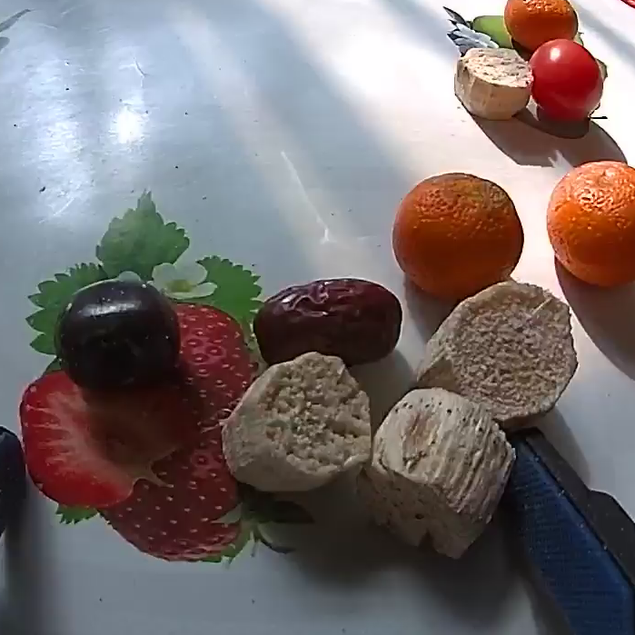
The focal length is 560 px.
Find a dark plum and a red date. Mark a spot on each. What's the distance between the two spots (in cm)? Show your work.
Dark plum: at (120, 326), depth: about 10.9 cm
Red date: at (337, 317), depth: about 11.1 cm
Difference across the image: about 4.3 cm
Depth difference = 11.1 - 10.9 = 0.2 cm
Total distance = sqrt(difference across the image^2 + depth difference^2) = sqrt(4.3^2 + 0.2^2) = 4.3 cm
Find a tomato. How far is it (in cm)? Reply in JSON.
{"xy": [564, 72], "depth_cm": 16.3}
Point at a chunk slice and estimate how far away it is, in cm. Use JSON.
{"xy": [438, 470], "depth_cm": 8.4}
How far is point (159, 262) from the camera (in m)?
0.141
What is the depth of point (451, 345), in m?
0.106
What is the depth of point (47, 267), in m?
0.140
